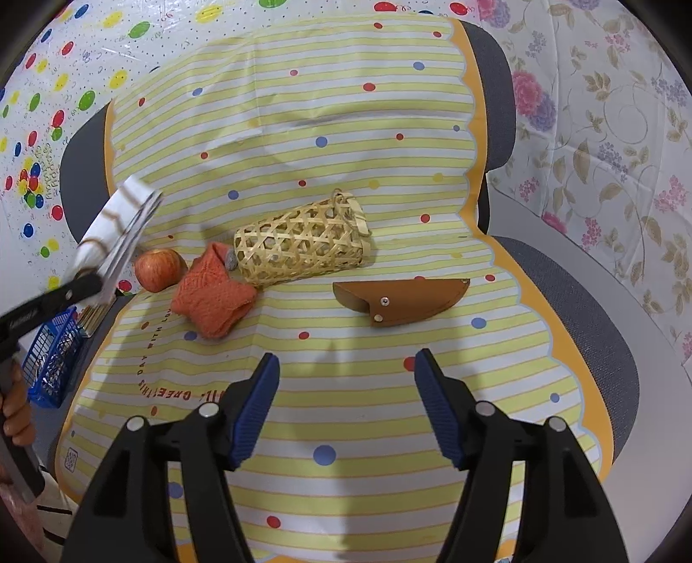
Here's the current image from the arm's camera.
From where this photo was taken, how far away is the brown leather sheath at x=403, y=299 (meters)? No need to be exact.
0.25 m or so.
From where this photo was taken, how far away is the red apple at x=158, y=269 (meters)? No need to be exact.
0.33 m or so.
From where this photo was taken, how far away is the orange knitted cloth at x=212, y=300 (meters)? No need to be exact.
0.24 m or so.
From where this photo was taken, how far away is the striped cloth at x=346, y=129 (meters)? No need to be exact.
0.29 m or so.
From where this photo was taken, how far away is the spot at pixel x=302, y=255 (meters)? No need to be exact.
0.26 m or so.
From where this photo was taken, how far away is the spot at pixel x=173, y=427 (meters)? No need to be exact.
0.07 m or so.
